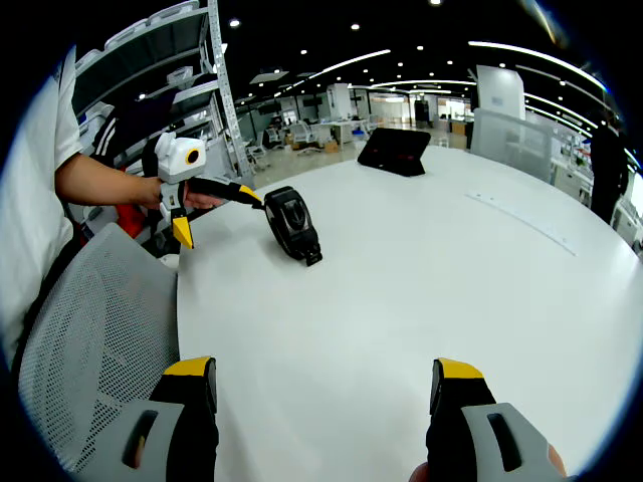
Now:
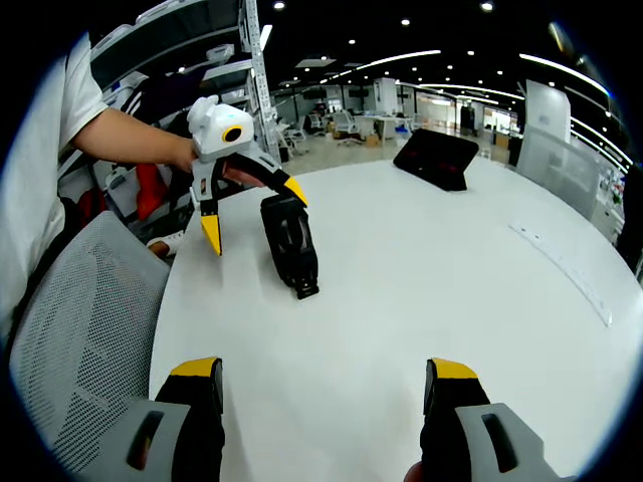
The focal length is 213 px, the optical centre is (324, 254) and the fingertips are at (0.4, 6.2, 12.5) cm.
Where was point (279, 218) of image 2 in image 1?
[285, 204]
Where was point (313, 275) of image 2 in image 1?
[317, 248]
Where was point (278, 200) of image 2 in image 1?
[281, 191]
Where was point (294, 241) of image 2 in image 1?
[300, 219]
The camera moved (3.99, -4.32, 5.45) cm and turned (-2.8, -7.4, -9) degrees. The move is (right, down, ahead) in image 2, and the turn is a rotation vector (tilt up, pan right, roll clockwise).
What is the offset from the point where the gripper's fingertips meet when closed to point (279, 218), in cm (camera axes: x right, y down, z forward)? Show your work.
In image 1: (285, 204)
Lens distortion: small
With the camera's turn undone = (285, 204) rotated by (2.8, 7.4, 9) degrees = (322, 190)
Shift in x = 322 − 279 = 43 px
Pixels from centre = 322 − 324 = -2 px
Depth = (focal length × move right − pixels from centre × move ahead) / shift = (213 × 3.99 − (-2) × 5.45) / 43 = (849.87 − (-10.9)) / 43 = 860.77 / 43 = 20.0 cm
Right of the camera = (x − centre x) × depth / focal length = (279 − 324) × 20.0 / 213 = -4.2 cm
Down from the camera = (y − centre y) × depth / focal length = (218 − 254) × 20.0 / 213 = -3.4 cm
Offset = (right, down, depth) − fingertips = (-4.2, -3.4, 20.0) − (0.4, 6.2, 12.5) = (-4.6, -9.6, 7.5) cm
Is that point where the fingertips would close? no
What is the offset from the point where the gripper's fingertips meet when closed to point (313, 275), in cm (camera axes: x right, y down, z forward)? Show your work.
In image 1: (317, 248)
Lens distortion: small
With the camera's turn undone = (317, 248) rotated by (2.8, 7.4, 9) degrees = (346, 239)
Shift in y = 239 − 275 = -36 px
Pixels from centre = 239 − 254 = -15 px
Depth = (focal length × move down − pixels from centre × move ahead) / shift = (213 × (-4.32) − (-15) × 5.45) / (-36) = (-920.16 − (-81.75)) / (-36) = -838.41 / (-36) = 23.3 cm
Right of the camera = (x − centre x) × depth / focal length = (313 − 324) × 23.3 / 213 = -1.2 cm
Down from the camera = (y − centre y) × depth / focal length = (275 − 254) × 23.3 / 213 = 2.3 cm
Offset = (right, down, depth) − fingertips = (-1.2, 2.3, 23.3) − (0.4, 6.2, 12.5) = (-1.6, -3.9, 10.8) cm
Is that point where the fingertips would close? no
